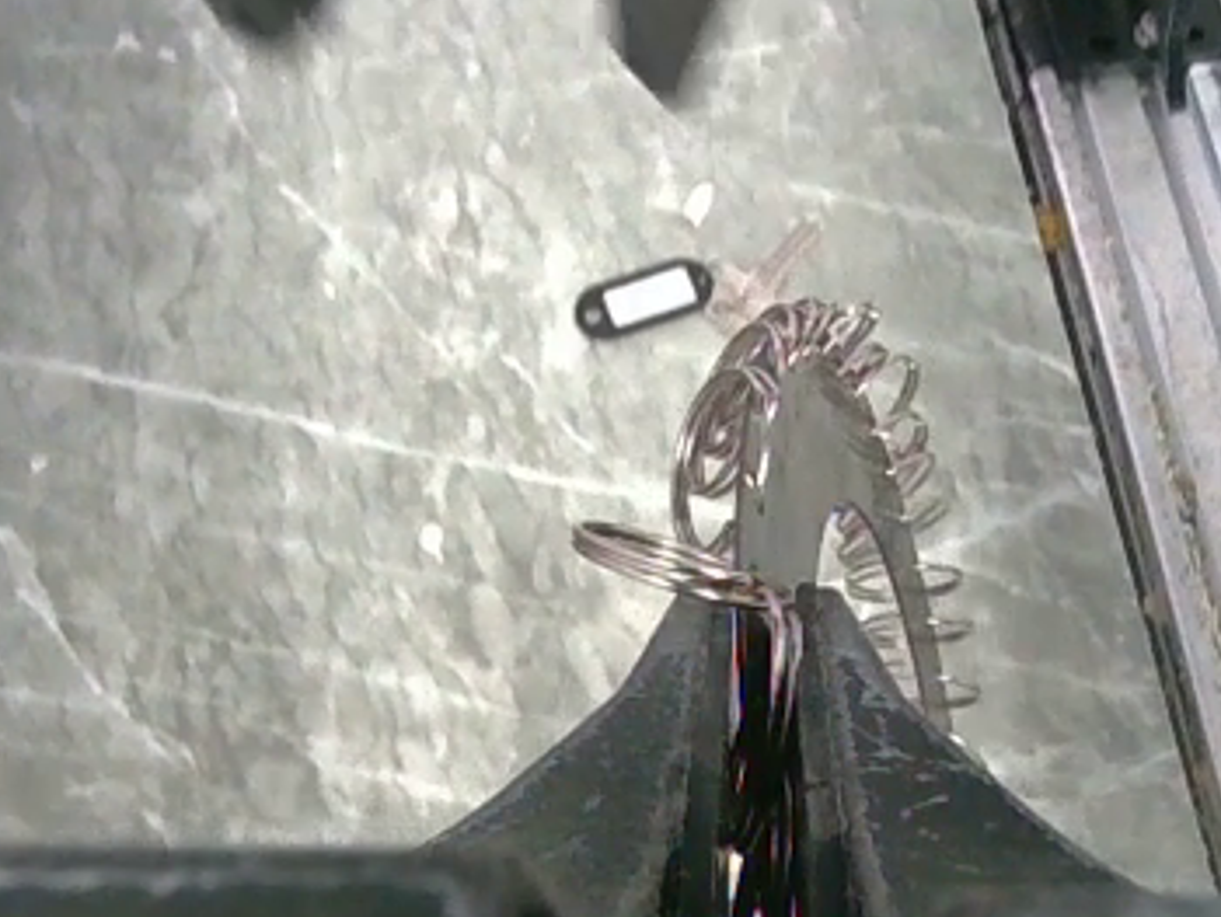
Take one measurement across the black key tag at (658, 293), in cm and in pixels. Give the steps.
True size ≈ 4.8 cm
Opposite edges: (577, 321), (709, 277)
Size in the image = √((709 − 577)² + (321 − 277)²) = 139 px
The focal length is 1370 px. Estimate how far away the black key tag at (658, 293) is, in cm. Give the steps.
Depth = focal length × true size ÷ size in the image = 1370 × 4.8 ÷ 139 = 47.3 cm
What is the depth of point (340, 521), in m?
0.44
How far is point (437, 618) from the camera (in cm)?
43.0
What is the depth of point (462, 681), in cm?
42.3
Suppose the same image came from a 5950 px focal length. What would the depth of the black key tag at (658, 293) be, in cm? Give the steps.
Depth = focal length × true size ÷ size in the image = 5950 × 4.8 ÷ 139 = 205.5 cm
